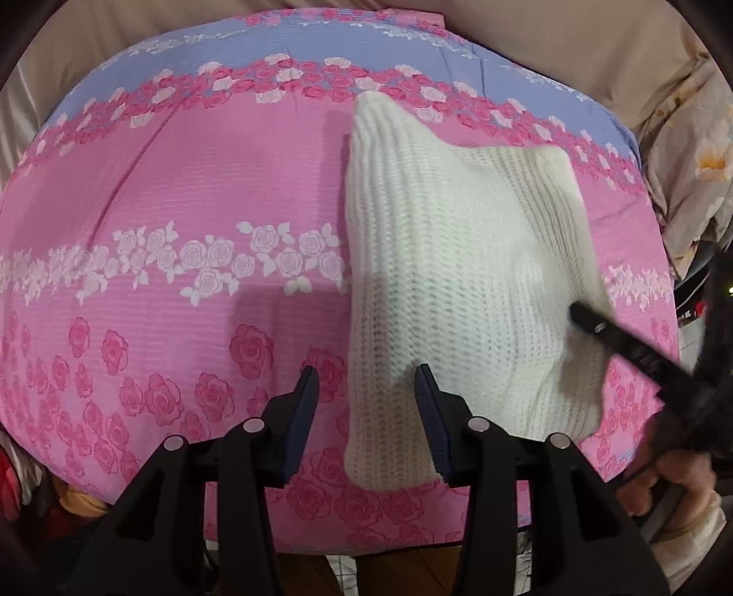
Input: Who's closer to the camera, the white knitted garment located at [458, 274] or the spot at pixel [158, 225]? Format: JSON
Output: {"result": "white knitted garment located at [458, 274]"}
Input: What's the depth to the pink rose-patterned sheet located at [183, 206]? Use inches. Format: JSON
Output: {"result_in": 8.0}
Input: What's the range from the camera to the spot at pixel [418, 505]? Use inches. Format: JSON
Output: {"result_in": 6.6}
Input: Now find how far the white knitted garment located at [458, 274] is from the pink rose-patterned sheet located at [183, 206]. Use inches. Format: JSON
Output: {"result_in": 9.1}
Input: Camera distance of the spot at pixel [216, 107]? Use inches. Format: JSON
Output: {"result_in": 9.2}
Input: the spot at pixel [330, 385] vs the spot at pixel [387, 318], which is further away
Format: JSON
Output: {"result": "spot at pixel [330, 385]"}
